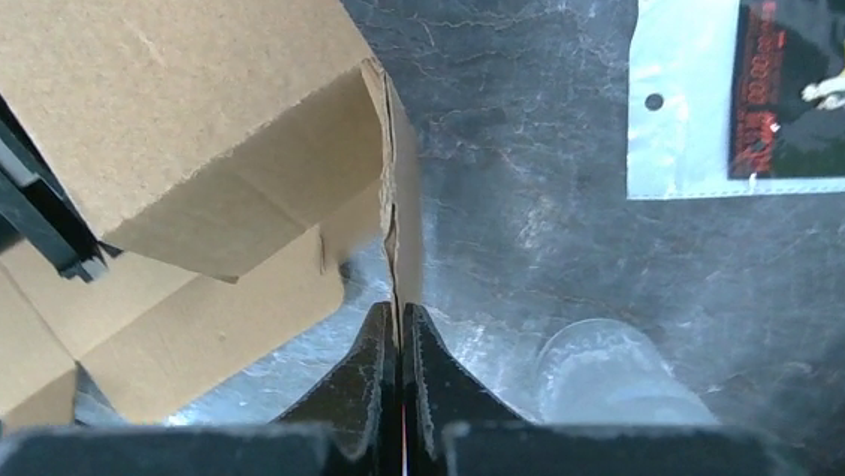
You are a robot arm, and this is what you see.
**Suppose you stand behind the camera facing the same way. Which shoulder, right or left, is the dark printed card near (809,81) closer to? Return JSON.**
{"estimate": "right"}

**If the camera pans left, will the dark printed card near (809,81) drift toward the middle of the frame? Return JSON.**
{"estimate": "no"}

